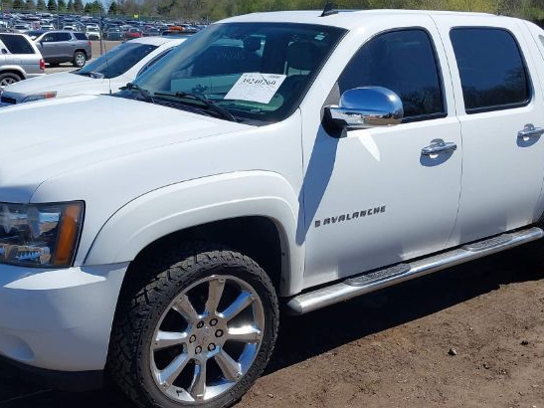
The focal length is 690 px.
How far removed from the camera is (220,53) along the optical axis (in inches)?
165

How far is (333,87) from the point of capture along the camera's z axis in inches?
142

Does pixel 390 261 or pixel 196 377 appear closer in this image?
pixel 196 377

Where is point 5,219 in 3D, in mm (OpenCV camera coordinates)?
(-1090, 63, 2817)

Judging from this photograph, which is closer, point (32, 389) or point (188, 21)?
point (32, 389)

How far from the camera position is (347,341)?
4265 millimetres

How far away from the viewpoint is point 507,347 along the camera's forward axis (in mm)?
4272

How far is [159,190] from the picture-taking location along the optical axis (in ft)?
9.66

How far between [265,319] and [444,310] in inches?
72.2

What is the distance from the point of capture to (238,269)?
3.24 m

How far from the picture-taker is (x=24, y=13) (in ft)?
238

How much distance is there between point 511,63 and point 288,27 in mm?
1620

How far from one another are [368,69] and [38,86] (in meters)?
7.83

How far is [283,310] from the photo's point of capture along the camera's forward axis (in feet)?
13.1

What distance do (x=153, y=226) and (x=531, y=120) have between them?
113 inches

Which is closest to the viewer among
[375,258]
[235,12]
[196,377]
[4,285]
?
[4,285]

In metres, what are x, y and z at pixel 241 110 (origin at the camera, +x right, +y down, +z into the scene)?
(-0.16, -0.48, 3.58)

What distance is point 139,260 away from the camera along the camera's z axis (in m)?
3.10

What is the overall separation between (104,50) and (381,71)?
3703 centimetres

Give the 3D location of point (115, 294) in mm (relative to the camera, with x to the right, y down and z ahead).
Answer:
(-655, 378, 2893)

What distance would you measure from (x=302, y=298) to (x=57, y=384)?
4.19 feet

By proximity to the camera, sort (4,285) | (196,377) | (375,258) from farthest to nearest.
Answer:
(375,258) > (196,377) > (4,285)

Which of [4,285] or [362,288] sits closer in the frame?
[4,285]
